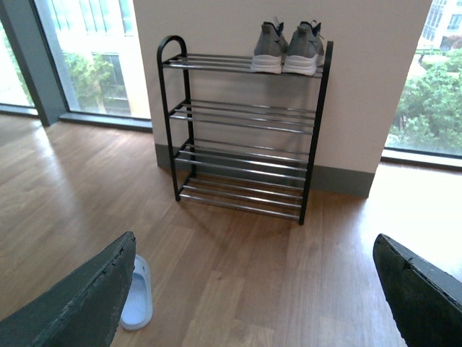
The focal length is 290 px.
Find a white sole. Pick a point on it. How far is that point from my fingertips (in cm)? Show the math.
Where the fingertips would meet: at (253, 241), depth ≈ 10.0 cm
White sole: at (263, 63), depth ≈ 73.3 cm
Forward = object depth - fingertip depth = 73.3 - 10.0 = 63.3 cm
Right of the fingertips ≈ 7.6 cm
Down from the fingertips ≈ -31.3 cm
Total distance = √(forward² + right² + down²) = √(63.3² + 7.6² + (-31.3)²) = 71.0 cm
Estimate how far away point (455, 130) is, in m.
1.179
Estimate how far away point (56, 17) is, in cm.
151.2
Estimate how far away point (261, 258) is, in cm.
85.9
